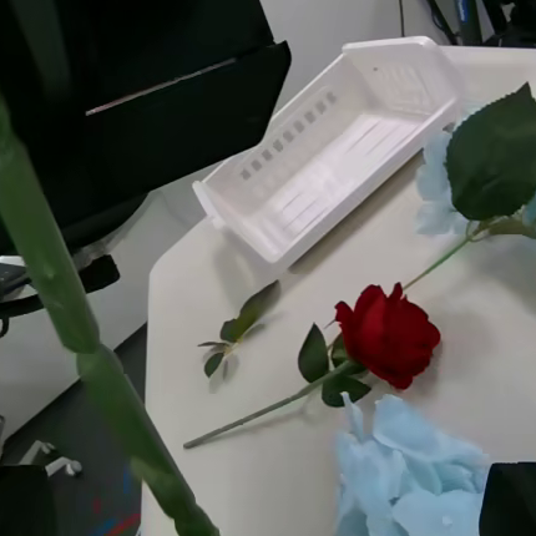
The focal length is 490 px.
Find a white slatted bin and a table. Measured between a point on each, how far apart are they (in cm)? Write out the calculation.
White slatted bin: pixel (338, 146), depth ≈ 83.7 cm
Table: pixel (264, 459), depth ≈ 45.9 cm
Offset in the image plane ≈ 38.7 cm
Depth offset = 83.7 - 45.9 = 37.8 cm
Distance = √(offset in the image plane² + depth offset²) = √(38.7² + 37.8²) = 54.1 cm
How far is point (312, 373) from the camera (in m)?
0.474
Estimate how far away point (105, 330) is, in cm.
270.0
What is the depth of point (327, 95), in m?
0.840
